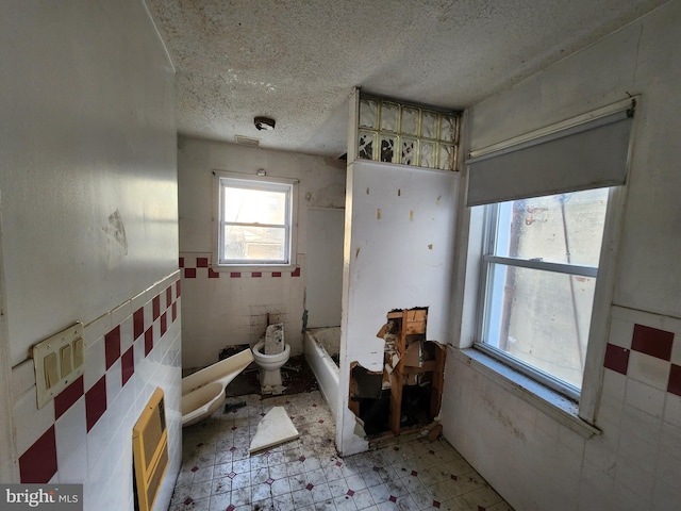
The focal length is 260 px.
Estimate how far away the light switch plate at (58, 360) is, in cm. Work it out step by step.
Edges: (81, 322), (38, 409)
Physical span ≈ 19.7 cm
Span in pixels = √((81 − 38)² + (409 − 322)²) = 97 px
Distance = focal length × physical span / span in pixels = 260 × 19.7 / 97 = 52.8 cm
